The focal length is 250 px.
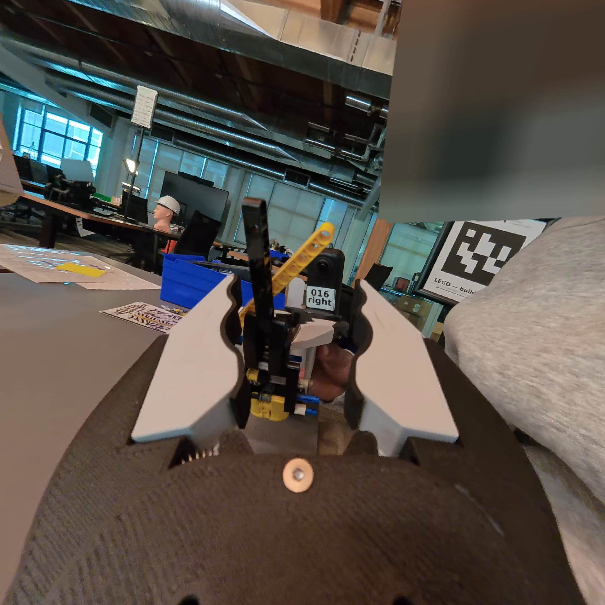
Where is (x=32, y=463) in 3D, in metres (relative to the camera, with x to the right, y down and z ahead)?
(-0.180, 0.108, 0.170)

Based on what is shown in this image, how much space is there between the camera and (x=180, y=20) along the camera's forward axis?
234.2 cm

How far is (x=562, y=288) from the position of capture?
0.174m

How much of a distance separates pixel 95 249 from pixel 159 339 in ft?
16.910

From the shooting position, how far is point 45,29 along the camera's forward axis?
4.131m

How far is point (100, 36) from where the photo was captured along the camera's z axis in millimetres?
3734

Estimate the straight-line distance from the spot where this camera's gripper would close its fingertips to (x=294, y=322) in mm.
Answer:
142

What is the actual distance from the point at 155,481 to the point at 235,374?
0.099 feet

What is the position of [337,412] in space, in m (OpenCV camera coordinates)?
(0.049, 0.157, 0.363)

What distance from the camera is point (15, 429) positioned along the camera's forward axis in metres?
0.188

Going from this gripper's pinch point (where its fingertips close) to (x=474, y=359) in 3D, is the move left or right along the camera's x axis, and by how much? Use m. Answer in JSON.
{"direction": "right", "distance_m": 0.134}

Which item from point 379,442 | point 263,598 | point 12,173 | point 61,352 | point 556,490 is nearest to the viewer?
point 263,598

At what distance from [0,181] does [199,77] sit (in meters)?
5.488

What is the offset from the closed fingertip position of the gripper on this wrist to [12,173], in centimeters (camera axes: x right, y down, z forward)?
(-43.5, -18.0, 22.8)

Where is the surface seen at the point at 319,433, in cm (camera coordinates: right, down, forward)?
(2.1, 15.6, 30.3)

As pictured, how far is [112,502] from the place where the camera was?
5.0 centimetres

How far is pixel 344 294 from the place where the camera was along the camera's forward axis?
6.705 feet

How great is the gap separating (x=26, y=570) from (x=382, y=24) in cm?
336.7

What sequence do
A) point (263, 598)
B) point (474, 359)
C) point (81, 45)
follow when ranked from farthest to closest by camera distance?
point (81, 45) → point (474, 359) → point (263, 598)

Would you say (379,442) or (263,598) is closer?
(263,598)

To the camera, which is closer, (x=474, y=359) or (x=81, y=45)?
(x=474, y=359)

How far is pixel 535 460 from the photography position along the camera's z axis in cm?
16.2

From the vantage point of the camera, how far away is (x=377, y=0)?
2.474m

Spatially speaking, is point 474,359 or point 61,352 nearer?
point 474,359

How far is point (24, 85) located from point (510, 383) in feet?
27.680

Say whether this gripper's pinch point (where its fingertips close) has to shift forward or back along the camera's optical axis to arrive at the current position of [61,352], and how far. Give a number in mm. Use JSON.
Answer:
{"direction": "forward", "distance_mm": 135}

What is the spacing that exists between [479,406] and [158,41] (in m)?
5.629
